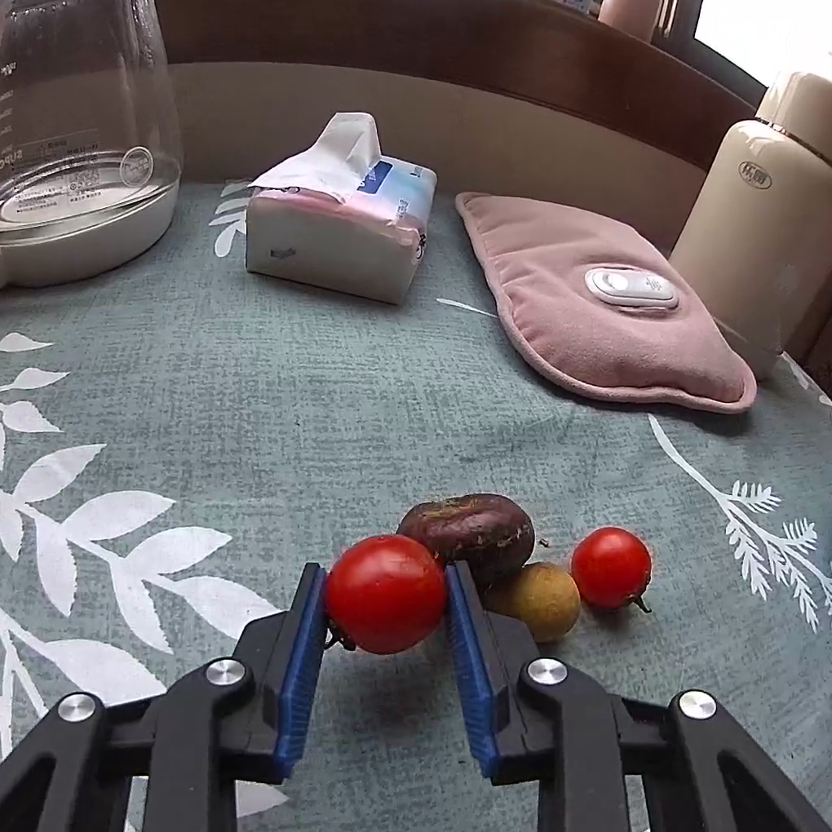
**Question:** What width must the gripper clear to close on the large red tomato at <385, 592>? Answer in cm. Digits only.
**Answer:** 2.8

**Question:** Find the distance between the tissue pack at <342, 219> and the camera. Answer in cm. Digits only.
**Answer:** 23.3

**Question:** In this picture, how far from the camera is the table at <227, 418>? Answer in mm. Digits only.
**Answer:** 178

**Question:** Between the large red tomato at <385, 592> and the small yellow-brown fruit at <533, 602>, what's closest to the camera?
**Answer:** large red tomato

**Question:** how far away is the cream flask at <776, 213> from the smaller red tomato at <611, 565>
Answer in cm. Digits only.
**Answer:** 28.9

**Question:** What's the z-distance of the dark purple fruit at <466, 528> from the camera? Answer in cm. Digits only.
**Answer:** 12.9

